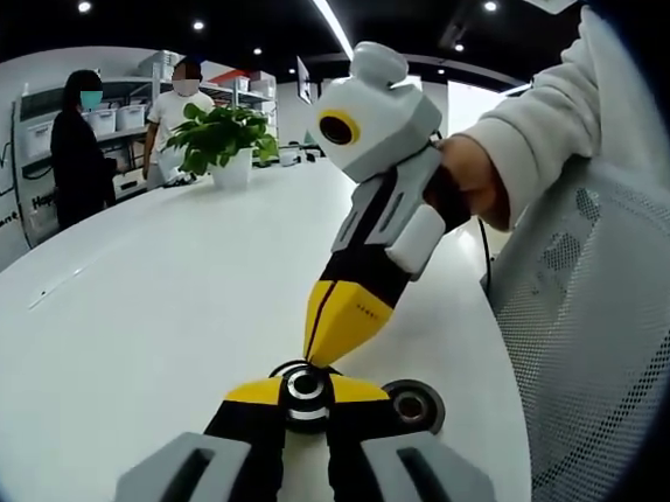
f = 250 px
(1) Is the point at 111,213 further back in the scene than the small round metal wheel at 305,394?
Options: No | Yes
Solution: Yes
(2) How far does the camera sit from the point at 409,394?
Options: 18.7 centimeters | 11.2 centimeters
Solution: 11.2 centimeters
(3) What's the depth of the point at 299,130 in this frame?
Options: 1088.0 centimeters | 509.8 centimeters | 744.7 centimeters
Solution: 509.8 centimeters
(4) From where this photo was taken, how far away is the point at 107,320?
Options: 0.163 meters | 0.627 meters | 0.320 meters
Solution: 0.163 meters
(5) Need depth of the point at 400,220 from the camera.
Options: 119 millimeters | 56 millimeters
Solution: 119 millimeters
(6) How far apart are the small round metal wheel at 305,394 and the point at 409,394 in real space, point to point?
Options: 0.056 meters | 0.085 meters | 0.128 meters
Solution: 0.056 meters
